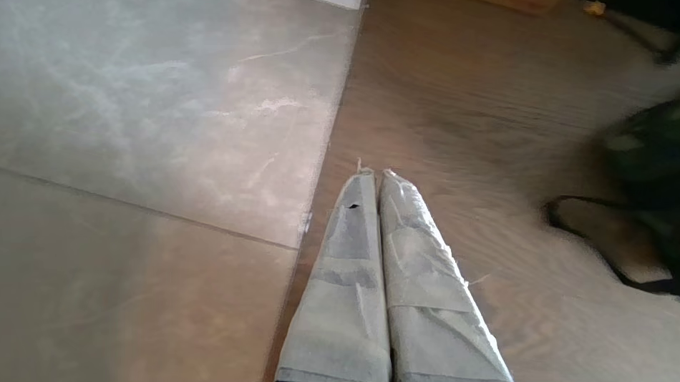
the surface at (146, 233) to the surface at (15, 90) straight line	313 millimetres
direct distance the surface at (424, 19)–the surface at (32, 149)	676 millimetres
the surface at (32, 149) camera depth	718 millimetres
deeper object, the surface at (146, 233) vs the surface at (424, 19)	The surface at (424, 19)
the surface at (15, 90) camera distance	729 millimetres
